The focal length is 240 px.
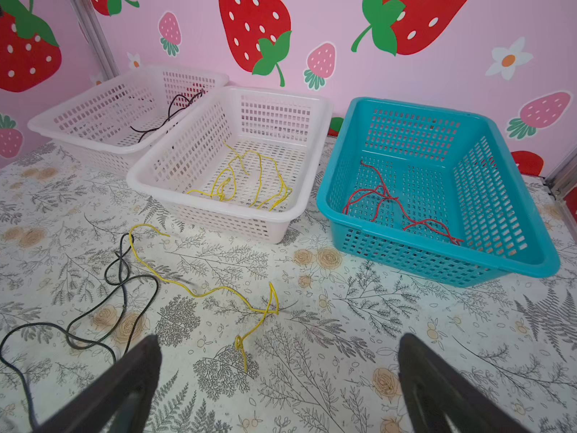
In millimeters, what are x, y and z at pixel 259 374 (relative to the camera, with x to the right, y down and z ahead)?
(-34, 169, 280)

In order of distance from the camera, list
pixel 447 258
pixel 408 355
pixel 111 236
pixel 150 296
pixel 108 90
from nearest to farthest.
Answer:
pixel 408 355 → pixel 447 258 → pixel 150 296 → pixel 111 236 → pixel 108 90

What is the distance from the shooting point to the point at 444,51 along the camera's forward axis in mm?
469

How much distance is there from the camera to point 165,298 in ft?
1.091

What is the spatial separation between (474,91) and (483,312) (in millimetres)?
405

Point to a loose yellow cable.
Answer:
(200, 296)

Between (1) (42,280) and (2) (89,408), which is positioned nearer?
(2) (89,408)

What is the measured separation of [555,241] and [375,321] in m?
0.349

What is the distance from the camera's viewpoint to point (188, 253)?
0.380 metres

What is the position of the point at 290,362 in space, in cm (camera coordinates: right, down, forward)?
(0.2, 16.1, 28.9)

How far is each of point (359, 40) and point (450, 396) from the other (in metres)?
0.587

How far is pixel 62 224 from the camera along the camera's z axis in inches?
16.15

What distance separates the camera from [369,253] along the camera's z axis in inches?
13.97

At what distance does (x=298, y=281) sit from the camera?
35.6 cm

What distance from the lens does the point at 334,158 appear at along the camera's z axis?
14.63 inches

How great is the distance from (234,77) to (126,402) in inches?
27.25

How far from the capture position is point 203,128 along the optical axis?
1.574 ft

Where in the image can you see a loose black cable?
(120, 258)

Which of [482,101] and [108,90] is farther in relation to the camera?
[108,90]
